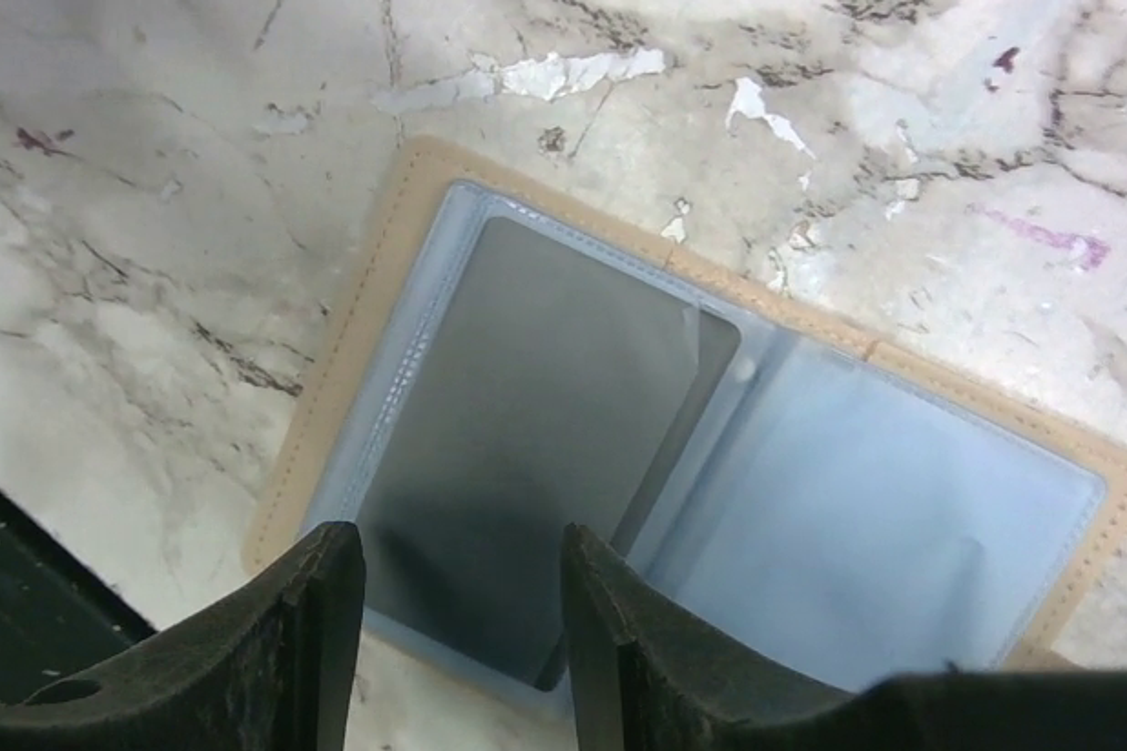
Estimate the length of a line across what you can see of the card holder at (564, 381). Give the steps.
Physical span ≈ 15.6 cm
Edges: (327, 351), (1012, 661)
Span in pixels = sqrt((1012 - 327)^2 + (661 - 351)^2) = 752 px
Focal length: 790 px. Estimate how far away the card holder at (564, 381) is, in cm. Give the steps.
Depth = focal length * physical span / span in pixels = 790 * 15.6 / 752 = 16.4 cm
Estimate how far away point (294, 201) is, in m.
0.17
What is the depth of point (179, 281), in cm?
17.8
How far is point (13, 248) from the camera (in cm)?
18.3
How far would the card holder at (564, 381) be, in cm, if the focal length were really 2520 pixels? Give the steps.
Depth = focal length * physical span / span in pixels = 2520 * 15.6 / 752 = 52.3 cm
